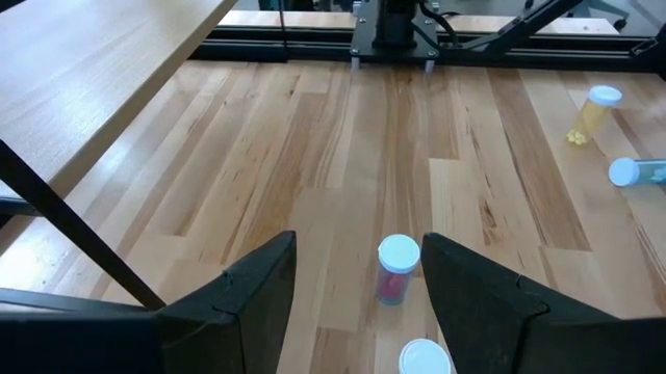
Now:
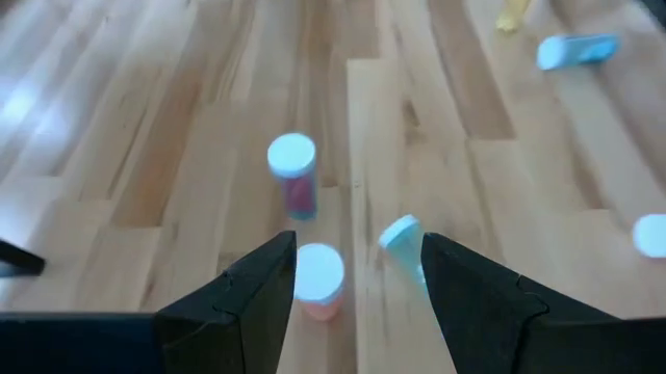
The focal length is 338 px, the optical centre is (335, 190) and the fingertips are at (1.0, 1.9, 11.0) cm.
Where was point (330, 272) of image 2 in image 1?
[437, 367]
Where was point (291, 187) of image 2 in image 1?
[390, 278]
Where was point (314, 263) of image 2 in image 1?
[424, 358]
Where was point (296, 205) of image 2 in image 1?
[390, 292]
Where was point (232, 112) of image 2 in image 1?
[328, 198]
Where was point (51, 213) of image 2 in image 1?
[176, 270]
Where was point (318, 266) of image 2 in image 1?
[428, 361]
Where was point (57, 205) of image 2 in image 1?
[181, 263]
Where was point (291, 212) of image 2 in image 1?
[383, 298]
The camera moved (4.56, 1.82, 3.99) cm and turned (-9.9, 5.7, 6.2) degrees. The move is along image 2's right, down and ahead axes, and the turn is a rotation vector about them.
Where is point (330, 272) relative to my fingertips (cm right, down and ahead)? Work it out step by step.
Same point in image 1: (437, 367)
Lens distortion: small
Without the rotation = (437, 367) rotated by (9.9, -5.7, -6.2) degrees = (409, 286)
Disparity in x = 409 - 330 = 79 px
Pixels from centre = 409 - 335 = 74 px
Depth = (focal length × move right - pixels from centre × move ahead) / disparity = (338 × 4.56 - 74 × 3.99) / 79 = (1541.28 - 295.26) / 79 = 1246.02 / 79 = 15.8 cm
Right of the camera = (x - centre x) × depth / focal length = (330 - 335) × 15.8 / 338 = -0.2 cm
Down from the camera = (y - centre y) × depth / focal length = (272 - 190) × 15.8 / 338 = 3.8 cm
Offset = (right, down, depth) - fingertips = (-0.2, 3.8, 15.8) - (1.0, 1.9, 11.0) = (-1.2, 1.9, 4.8) cm
Would closing now pinch that exact spot? no
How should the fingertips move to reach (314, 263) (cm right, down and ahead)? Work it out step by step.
Same point in image 1: (424, 358)
Lens distortion: small
Without the rotation = (424, 358) rotated by (9.9, -5.7, -6.2) degrees = (397, 280)
Disparity in x = 397 - 314 = 83 px
Pixels from centre = 397 - 335 = 62 px
Depth = (focal length × move right - pixels from centre × move ahead) / disparity = (338 × 4.56 - 62 × 3.99) / 83 = (1541.28 - 247.38) / 83 = 1293.9 / 83 = 15.6 cm
Right of the camera = (x - centre x) × depth / focal length = (314 - 335) × 15.6 / 338 = -1.0 cm
Down from the camera = (y - centre y) × depth / focal length = (263 - 190) × 15.6 / 338 = 3.4 cm
Offset = (right, down, depth) - fingertips = (-1.0, 3.4, 15.6) - (1.0, 1.9, 11.0) = (-2.0, 1.5, 4.6) cm
Would closing now pinch that exact spot? no
